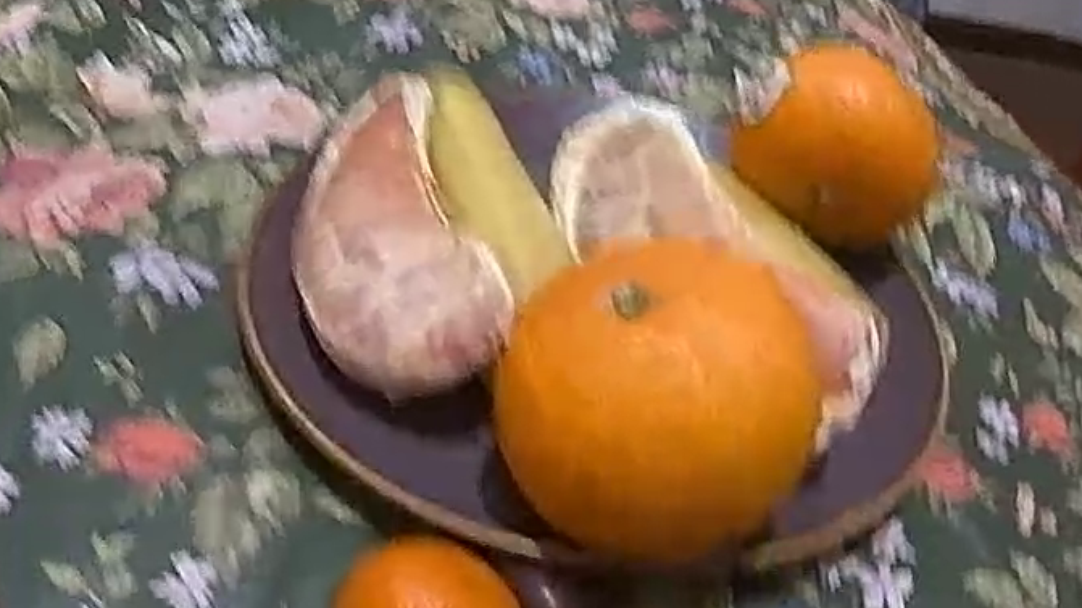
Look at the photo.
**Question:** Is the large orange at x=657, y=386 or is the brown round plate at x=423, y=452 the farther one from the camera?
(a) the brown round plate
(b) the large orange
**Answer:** a

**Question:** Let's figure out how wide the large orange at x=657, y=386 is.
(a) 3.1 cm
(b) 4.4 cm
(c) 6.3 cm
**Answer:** c

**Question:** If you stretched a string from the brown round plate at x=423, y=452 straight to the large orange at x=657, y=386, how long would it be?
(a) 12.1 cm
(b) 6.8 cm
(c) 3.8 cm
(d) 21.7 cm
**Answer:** b

